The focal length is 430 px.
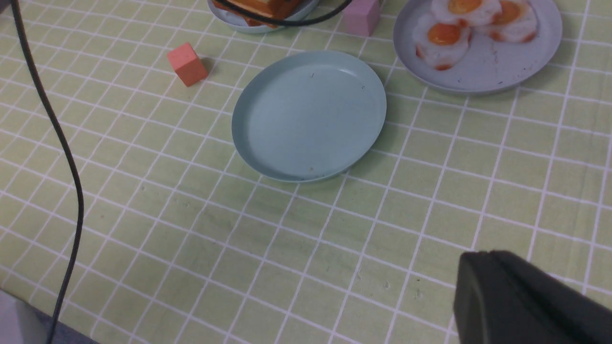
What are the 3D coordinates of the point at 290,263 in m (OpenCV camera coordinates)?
(-0.025, 0.087, 0.450)

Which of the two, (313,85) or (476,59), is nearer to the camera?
(476,59)

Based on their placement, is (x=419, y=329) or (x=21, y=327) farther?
(x=21, y=327)

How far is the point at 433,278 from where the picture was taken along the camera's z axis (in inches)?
16.12

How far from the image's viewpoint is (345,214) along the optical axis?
461mm

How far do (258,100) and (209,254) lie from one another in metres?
0.206

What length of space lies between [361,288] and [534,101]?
0.894ft

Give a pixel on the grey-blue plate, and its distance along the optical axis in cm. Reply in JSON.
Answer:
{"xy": [483, 71], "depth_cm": 49.5}

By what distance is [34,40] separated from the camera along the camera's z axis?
75.4 centimetres

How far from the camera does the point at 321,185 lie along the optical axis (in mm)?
484

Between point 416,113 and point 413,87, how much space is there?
0.039 meters

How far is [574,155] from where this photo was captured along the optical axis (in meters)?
0.429

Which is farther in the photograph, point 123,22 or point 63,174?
point 123,22

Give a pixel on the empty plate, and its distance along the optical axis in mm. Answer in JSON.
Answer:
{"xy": [309, 114], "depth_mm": 529}

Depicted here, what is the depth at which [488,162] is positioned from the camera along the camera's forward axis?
44.8cm

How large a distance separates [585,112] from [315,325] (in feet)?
1.142

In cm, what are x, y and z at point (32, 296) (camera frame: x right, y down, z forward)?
(-33.2, 13.7, 51.0)

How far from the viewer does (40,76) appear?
701 mm

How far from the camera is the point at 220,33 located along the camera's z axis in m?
0.640
